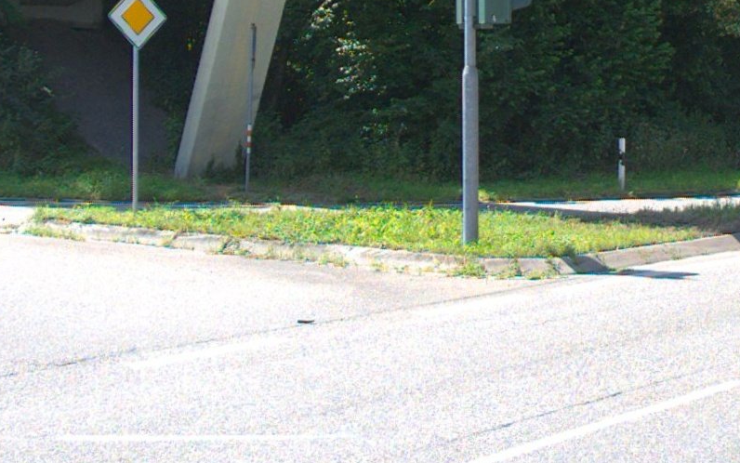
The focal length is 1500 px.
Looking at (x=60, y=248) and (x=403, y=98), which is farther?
(x=403, y=98)

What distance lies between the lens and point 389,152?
96.1 ft

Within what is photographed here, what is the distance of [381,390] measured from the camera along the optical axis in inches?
345

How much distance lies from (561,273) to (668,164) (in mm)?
18081

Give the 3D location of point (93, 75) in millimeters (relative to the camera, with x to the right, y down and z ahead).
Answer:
(-6476, -3511, 35756)

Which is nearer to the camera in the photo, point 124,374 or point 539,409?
point 539,409

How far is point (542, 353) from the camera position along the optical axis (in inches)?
393

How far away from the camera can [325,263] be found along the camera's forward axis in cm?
1568

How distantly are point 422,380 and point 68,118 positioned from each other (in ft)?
84.7

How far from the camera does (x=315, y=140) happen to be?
1170 inches

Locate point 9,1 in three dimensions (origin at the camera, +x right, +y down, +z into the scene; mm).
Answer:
(-8776, -5360, 37131)

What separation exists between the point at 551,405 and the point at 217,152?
72.3 feet

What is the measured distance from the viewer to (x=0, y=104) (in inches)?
1206

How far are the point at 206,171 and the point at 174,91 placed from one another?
19.7ft

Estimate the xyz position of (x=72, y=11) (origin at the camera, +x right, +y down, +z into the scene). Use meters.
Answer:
(-7.43, -5.26, 37.99)

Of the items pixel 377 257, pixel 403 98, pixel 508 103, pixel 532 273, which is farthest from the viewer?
pixel 403 98

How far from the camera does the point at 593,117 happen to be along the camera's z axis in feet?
102

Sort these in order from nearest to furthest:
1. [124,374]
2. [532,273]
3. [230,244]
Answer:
[124,374], [532,273], [230,244]

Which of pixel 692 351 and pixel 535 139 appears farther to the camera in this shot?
pixel 535 139

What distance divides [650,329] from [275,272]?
4.96m

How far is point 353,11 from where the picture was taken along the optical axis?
31334 mm

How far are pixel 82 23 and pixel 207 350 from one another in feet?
95.3

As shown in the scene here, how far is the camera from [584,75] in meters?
31.6
